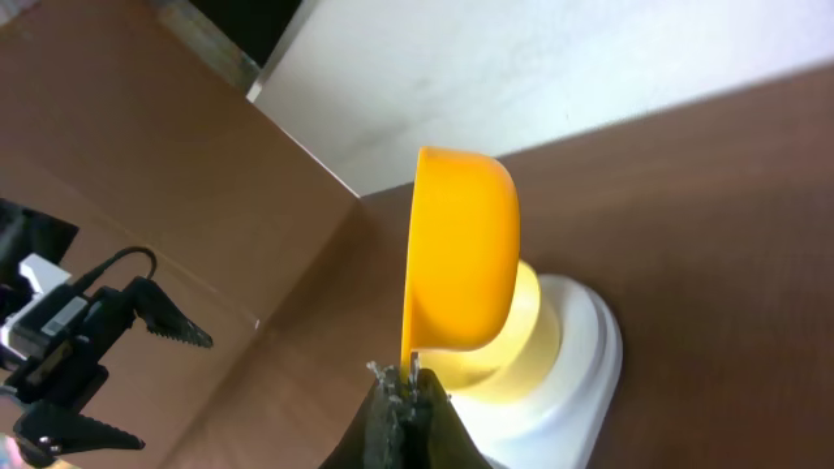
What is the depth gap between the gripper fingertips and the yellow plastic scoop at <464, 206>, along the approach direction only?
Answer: It's 0.029 meters.
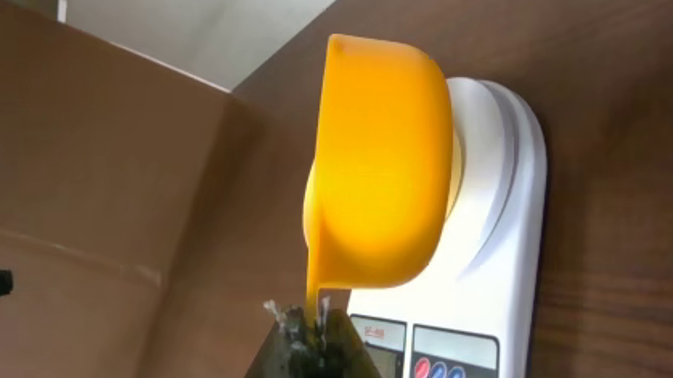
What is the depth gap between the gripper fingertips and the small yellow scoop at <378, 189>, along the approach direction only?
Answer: It's 0.018 meters.
